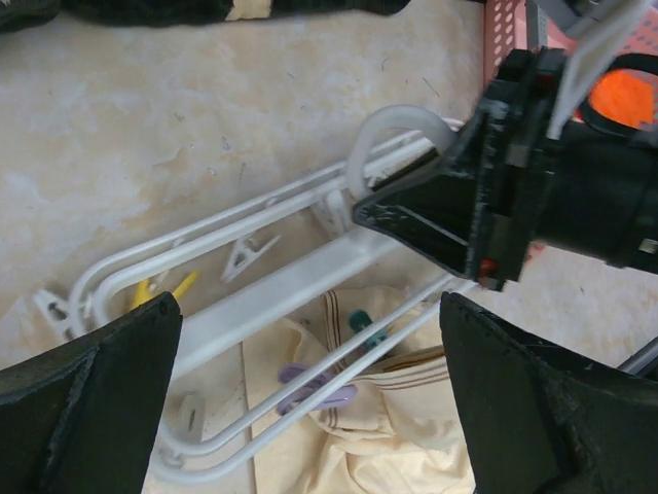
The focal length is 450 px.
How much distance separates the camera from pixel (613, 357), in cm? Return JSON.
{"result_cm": 47}

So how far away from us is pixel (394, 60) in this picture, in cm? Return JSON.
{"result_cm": 43}

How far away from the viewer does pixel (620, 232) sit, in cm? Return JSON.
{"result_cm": 18}

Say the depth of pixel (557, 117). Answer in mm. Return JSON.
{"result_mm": 174}

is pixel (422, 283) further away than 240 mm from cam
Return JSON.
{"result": true}

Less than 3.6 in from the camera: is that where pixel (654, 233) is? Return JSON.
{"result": false}

